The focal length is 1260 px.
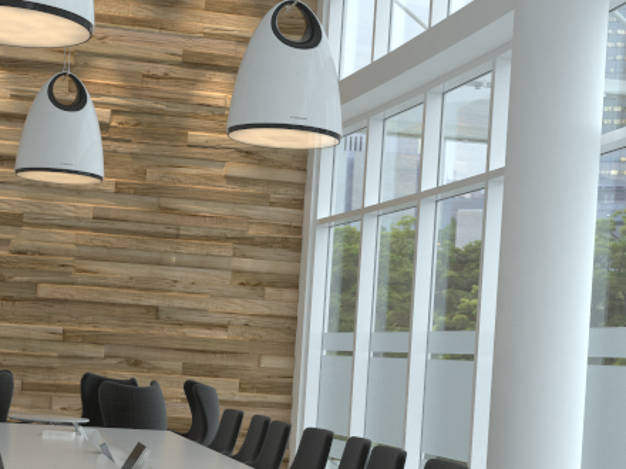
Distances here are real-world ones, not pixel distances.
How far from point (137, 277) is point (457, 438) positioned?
210 inches

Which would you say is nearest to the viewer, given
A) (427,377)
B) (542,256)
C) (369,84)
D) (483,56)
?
(542,256)

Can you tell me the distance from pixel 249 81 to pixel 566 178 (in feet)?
7.90

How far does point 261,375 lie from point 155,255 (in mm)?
2004

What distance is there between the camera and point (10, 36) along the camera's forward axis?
702 centimetres

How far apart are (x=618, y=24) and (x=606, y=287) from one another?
6.48 ft

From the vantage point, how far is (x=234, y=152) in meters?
15.9

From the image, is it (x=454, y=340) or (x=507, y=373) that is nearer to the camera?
(x=507, y=373)

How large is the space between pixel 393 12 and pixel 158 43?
10.2 feet

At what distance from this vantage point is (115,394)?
439 inches

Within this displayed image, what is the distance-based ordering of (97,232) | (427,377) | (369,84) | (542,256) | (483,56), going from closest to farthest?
(542,256)
(483,56)
(427,377)
(369,84)
(97,232)

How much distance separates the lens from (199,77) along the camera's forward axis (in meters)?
15.9

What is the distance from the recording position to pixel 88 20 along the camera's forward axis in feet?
22.1

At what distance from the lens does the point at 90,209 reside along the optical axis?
1545 cm

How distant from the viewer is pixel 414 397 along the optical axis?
41.5 ft

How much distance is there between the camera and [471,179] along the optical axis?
38.3 feet

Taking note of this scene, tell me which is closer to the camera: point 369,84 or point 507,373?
point 507,373

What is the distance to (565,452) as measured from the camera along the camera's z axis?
28.5 feet

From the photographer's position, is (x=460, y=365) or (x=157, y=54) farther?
(x=157, y=54)

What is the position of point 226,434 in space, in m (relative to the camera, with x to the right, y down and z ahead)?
(-0.72, 1.68, 10.48)

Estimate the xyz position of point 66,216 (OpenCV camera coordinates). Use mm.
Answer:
(-3012, -212, 15395)

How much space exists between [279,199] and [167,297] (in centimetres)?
190

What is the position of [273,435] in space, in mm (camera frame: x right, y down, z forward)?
(-279, 1440, 8935)
